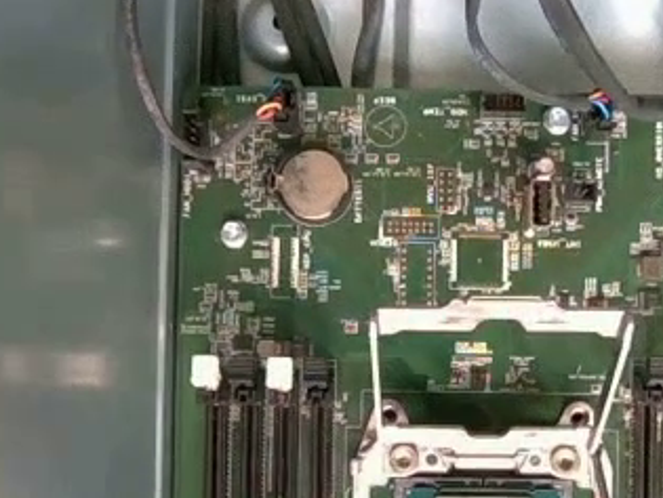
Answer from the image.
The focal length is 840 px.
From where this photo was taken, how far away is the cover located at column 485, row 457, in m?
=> About 0.230m
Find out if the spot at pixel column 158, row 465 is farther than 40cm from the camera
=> No
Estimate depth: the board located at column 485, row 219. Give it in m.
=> About 0.245m
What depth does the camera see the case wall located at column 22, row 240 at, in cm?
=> About 16.8cm
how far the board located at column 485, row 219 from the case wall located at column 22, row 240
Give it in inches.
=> About 5.1in
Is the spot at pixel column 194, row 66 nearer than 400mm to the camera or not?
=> Yes
